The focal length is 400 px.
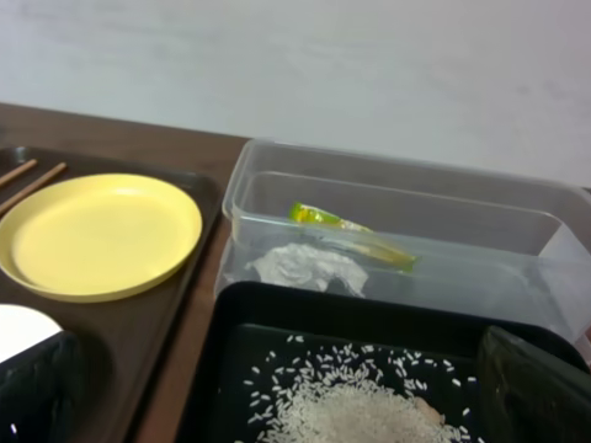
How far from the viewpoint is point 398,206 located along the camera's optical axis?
0.406 meters

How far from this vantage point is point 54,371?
8.2 cm

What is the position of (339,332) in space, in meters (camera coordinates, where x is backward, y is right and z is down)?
(-0.319, 0.034, 0.088)

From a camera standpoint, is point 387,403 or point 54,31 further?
point 54,31

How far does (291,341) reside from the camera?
12.40 inches

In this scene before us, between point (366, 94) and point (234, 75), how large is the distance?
0.183 meters

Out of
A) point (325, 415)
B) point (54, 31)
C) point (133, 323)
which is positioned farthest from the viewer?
point (54, 31)

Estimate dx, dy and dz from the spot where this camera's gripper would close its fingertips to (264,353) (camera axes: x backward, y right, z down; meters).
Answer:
(-0.208, -0.018, 0.066)

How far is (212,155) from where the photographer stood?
0.543 m

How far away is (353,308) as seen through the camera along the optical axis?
30.6cm

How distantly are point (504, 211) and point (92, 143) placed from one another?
0.508 m

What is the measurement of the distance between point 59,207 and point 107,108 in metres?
0.253

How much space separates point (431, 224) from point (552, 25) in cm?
29.3

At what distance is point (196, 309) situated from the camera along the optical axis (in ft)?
1.076

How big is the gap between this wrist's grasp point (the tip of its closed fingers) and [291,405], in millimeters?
199

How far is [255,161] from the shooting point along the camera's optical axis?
37.1cm

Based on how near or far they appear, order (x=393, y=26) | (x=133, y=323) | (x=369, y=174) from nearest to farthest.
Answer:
(x=133, y=323) → (x=369, y=174) → (x=393, y=26)

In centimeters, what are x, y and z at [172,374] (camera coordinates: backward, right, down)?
(-27.7, -8.7, 10.8)

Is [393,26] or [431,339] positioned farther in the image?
[393,26]

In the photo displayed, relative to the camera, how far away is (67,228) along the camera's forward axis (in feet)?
1.255

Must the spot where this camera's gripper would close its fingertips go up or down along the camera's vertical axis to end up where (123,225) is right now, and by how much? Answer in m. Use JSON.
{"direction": "up", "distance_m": 0.030}

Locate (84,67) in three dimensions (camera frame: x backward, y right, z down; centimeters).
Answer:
(-56.3, -31.0, -22.6)

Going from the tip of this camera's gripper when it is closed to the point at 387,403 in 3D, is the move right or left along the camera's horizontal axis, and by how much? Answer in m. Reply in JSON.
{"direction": "right", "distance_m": 0.069}

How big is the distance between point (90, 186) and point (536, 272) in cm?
42.3

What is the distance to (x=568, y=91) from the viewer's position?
0.524 metres

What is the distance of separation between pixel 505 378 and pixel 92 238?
0.380 metres

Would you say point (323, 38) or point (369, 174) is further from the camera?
point (323, 38)
